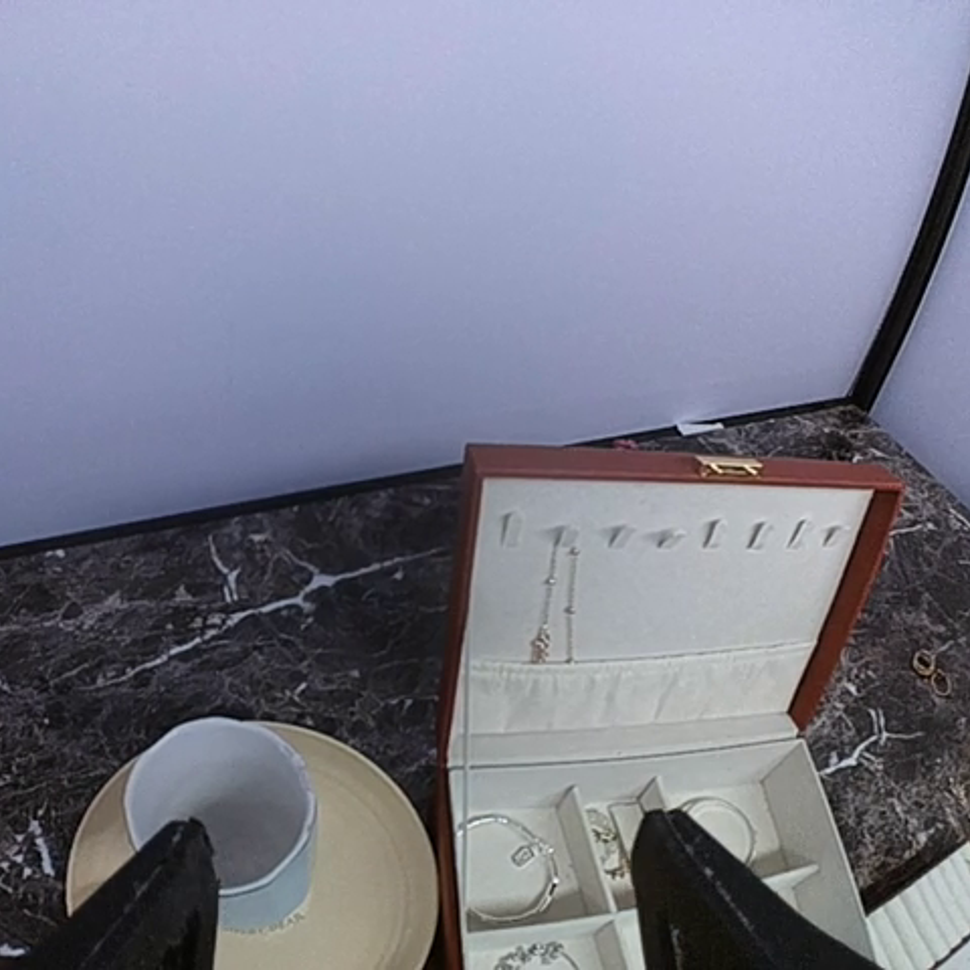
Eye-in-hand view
Query: To separate the mixed jewelry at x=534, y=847 from the gripper, is it good advice to move the mixed jewelry toward the camera image's right?
Result: yes
Query: With the camera's rightward direction counted as positive, is the sideways correction the gripper needs to line up with the mixed jewelry positive or negative?
Result: positive
